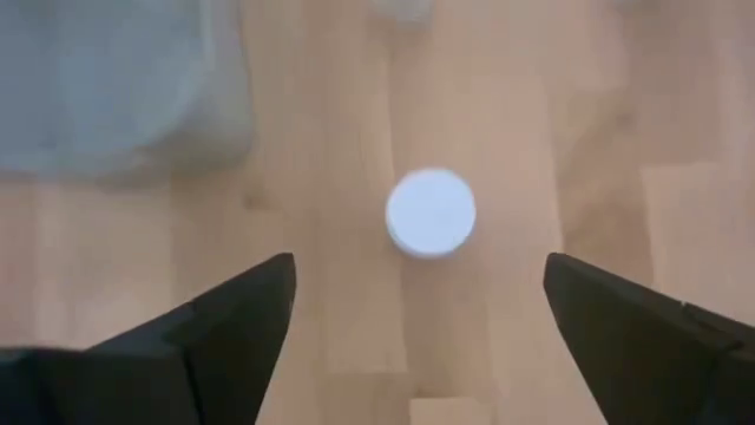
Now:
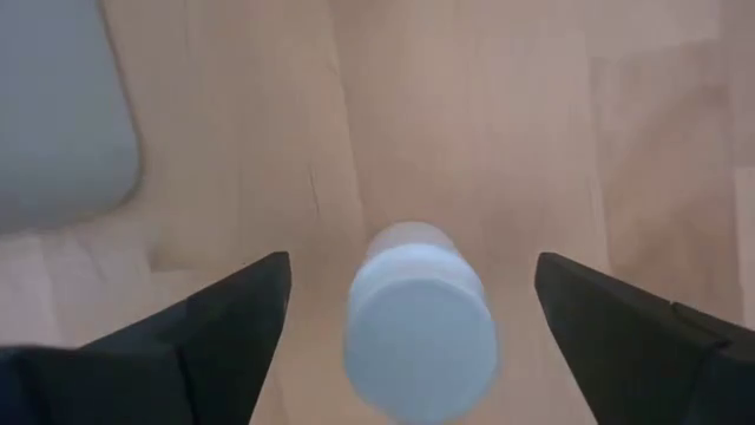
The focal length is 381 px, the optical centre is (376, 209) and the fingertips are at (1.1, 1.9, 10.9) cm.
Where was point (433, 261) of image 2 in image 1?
[446, 182]
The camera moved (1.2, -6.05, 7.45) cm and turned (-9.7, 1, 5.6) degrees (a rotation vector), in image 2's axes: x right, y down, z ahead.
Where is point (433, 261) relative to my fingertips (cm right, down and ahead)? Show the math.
Match in image 1: (446, 182)
Lens distortion: small
With the camera's turn undone = (446, 182) rotated by (9.7, -1, -5.6) degrees = (435, 109)
Disparity in y = 109 − 261 = -152 px
Pixels from centre = 109 − 209 = -100 px
Depth = (focal length × move down − pixels from centre × move ahead) ÷ disparity = (381 × (-6.05) − (-100) × 7.45) ÷ (-152) = (-2305.05 − (-745)) ÷ (-152) = -1560.05 ÷ (-152) = 10.3 cm
Right of the camera = (x − centre x) × depth ÷ focal length = (433 − 376) × 10.3 ÷ 381 = 1.5 cm
Down from the camera = (y − centre y) × depth ÷ focal length = (261 − 209) × 10.3 ÷ 381 = 1.4 cm
Offset = (right, down, depth) − fingertips = (1.5, 1.4, 10.3) − (1.1, 1.9, 10.9) = (0.4, -0.5, -0.6) cm
Would the fingertips close on that exact spot? yes
